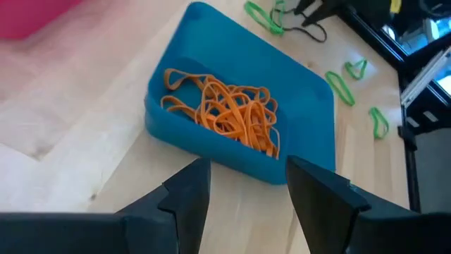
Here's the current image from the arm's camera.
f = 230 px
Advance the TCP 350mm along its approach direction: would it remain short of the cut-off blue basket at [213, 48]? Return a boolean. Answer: False
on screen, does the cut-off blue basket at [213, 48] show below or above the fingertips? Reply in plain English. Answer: In the image, the cut-off blue basket at [213, 48] is above the fingertips.
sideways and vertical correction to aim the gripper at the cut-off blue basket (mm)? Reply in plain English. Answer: The horizontal and vertical correction to target the cut-off blue basket is 26mm to the left and 53mm up.
